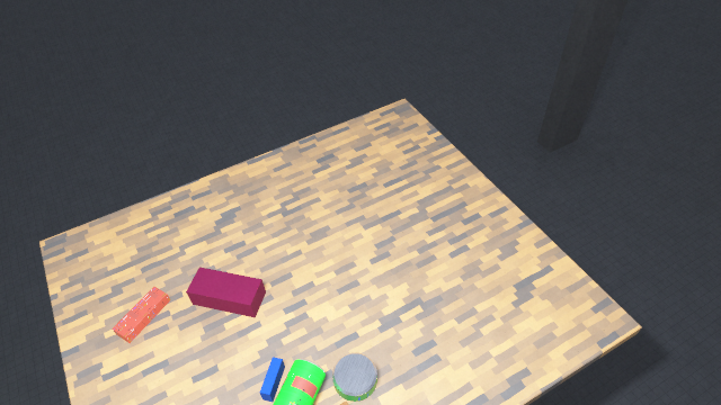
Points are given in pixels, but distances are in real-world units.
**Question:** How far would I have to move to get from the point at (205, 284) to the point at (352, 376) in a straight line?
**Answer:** about 37.0 centimetres

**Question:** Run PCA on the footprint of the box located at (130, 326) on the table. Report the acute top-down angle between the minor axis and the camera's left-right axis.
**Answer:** about 34°

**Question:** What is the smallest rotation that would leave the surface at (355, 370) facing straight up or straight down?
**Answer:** about 0°

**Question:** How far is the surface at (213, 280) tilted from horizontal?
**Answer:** about 0°

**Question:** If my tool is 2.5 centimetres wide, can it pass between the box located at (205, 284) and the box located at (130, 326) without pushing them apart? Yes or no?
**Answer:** yes

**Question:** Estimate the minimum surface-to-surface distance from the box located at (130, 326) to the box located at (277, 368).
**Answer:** about 29.0 centimetres

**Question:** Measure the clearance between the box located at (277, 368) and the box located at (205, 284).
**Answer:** about 11.9 centimetres

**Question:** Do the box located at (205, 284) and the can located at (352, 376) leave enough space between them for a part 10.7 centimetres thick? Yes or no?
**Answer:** yes

